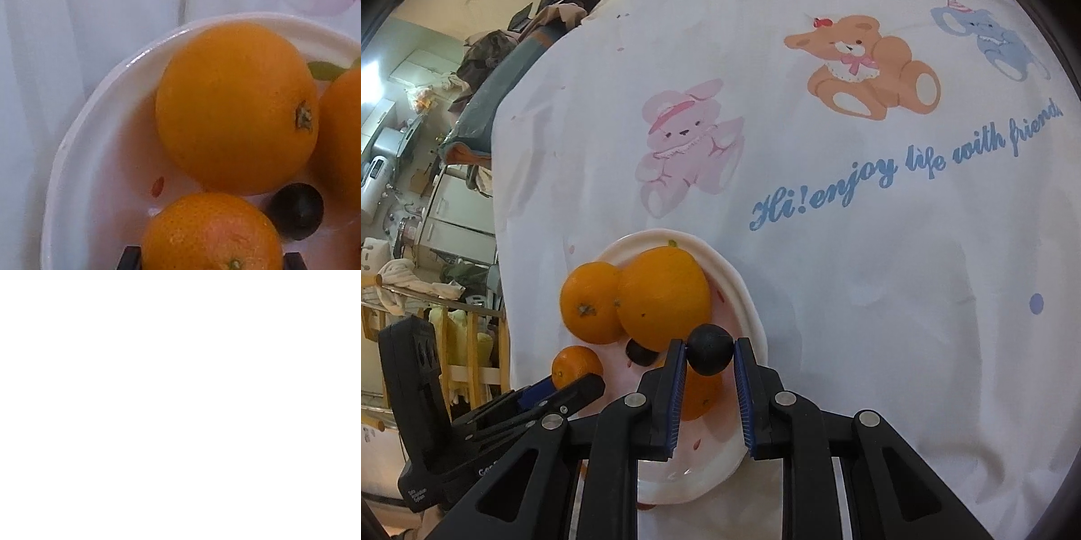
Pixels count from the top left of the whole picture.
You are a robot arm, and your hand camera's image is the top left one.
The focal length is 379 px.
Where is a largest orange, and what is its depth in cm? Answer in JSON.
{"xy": [234, 107], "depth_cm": 11.4}
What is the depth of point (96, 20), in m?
0.149
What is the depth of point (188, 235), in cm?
10.2
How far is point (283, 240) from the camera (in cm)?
16.1
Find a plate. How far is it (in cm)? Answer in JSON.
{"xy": [87, 153], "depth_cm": 12.8}
